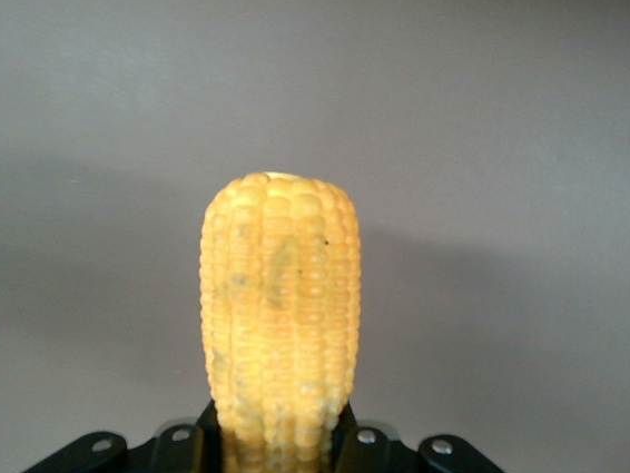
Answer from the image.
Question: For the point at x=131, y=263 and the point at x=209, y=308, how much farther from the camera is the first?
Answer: Around 22.2 cm, I think.

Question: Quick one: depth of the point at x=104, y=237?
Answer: Somewhere near 34.0 cm.

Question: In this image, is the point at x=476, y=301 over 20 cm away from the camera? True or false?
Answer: true

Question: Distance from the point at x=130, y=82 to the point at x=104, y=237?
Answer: ~12.1 cm

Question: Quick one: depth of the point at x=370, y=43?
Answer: Looks like 31.2 cm.

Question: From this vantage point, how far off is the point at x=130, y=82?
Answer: Roughly 32.0 cm.

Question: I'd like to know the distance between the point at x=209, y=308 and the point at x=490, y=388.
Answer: I'd say 31.1 cm.

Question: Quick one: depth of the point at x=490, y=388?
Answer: The camera is 35.4 cm from the point at x=490, y=388.

